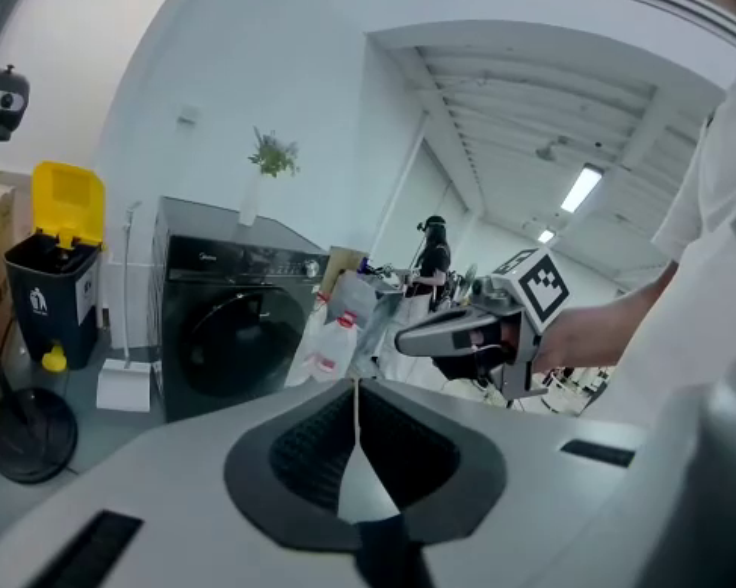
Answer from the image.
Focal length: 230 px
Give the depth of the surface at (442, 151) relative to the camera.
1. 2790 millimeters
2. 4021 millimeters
1. 2790 millimeters
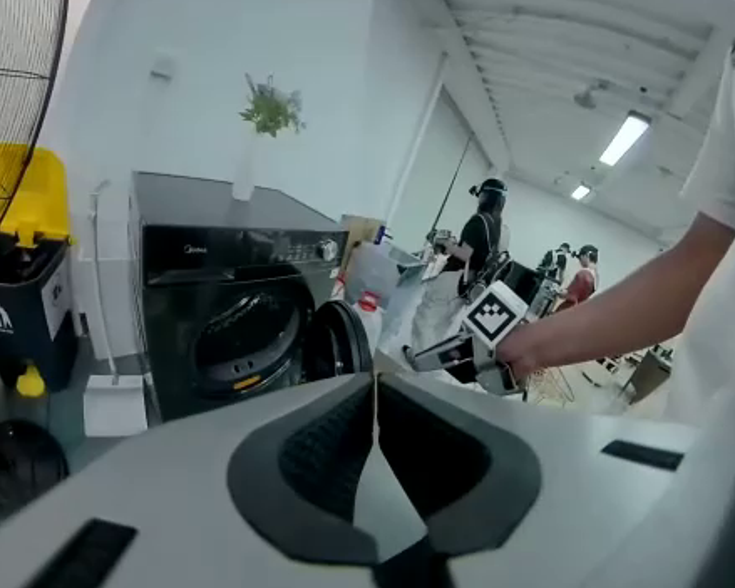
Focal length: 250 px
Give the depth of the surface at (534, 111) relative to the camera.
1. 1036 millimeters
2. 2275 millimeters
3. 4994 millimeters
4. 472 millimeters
2. 2275 millimeters
